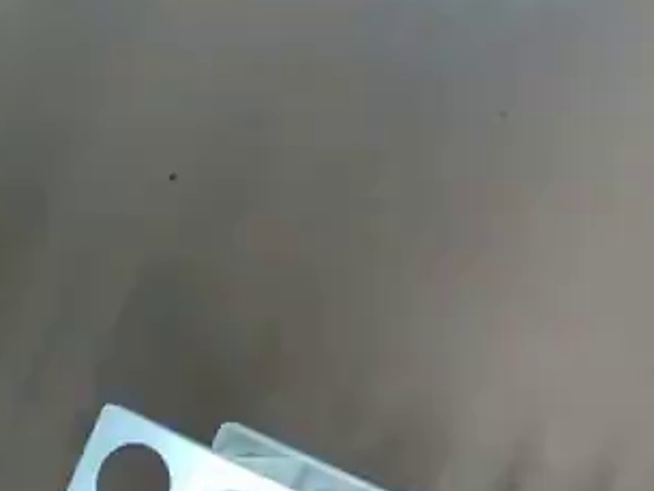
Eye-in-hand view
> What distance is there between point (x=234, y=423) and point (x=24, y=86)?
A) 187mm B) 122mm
A
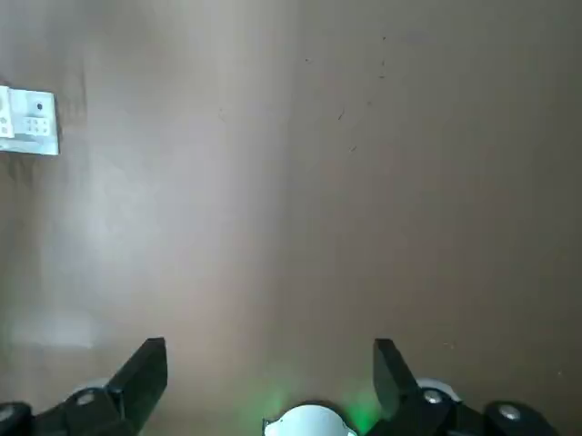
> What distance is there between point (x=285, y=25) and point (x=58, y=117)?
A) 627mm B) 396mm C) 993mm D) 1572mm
B
